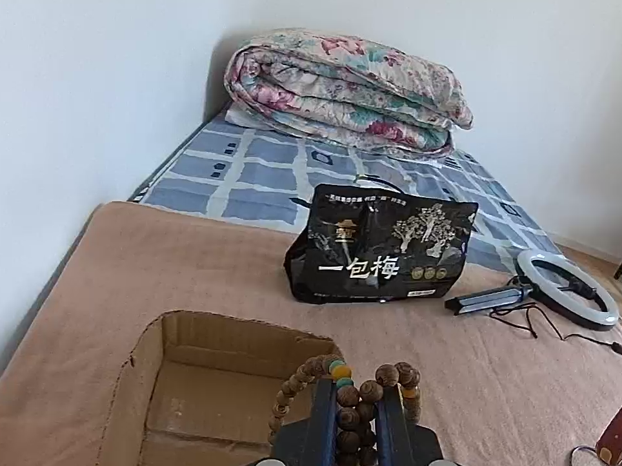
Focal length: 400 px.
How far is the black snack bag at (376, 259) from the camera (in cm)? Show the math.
Physical size ≈ 14.3 cm
Edge pixels: (370, 300), (388, 190)
Apparent size = √((388 - 370)² + (300 - 190)²) = 111 px
Depth = focal length × physical size / apparent size = 400 × 14.3 / 111 = 51.5 cm
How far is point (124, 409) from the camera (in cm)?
24.6
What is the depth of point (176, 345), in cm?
33.8
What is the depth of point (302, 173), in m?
0.856
